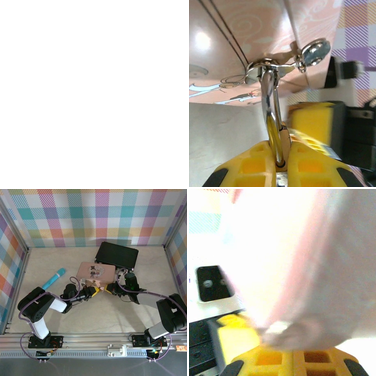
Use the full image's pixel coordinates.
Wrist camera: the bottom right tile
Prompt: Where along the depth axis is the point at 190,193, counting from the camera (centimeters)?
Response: 63.6 centimeters.

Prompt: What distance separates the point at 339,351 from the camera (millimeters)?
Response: 67 millimeters.

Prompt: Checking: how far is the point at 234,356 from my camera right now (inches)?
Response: 5.1 inches.

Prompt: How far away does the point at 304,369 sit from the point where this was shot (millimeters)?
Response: 57 millimeters.

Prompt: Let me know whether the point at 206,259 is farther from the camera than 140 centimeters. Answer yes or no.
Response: No.

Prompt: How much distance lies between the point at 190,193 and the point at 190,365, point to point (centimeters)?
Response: 69.2 centimeters.

